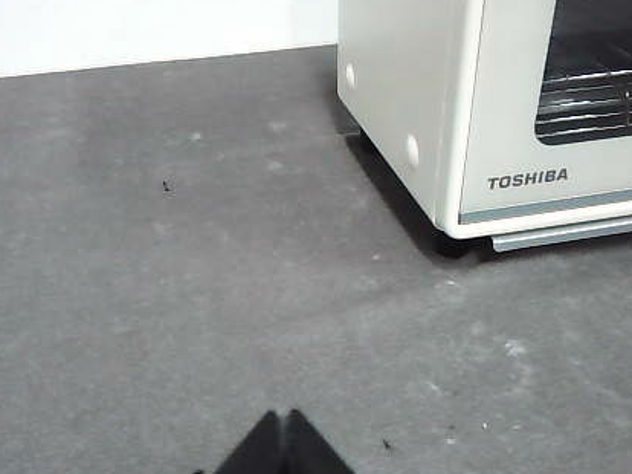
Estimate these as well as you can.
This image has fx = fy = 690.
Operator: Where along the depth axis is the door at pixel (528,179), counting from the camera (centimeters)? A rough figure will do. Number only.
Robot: 35
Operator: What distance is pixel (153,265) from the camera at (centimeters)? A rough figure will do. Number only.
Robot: 39
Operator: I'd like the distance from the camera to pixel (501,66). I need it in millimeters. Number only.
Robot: 314
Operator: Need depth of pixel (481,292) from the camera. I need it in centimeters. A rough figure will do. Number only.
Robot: 36
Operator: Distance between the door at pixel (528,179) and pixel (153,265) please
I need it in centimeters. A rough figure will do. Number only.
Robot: 21
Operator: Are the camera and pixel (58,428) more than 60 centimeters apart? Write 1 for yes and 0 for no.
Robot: 0
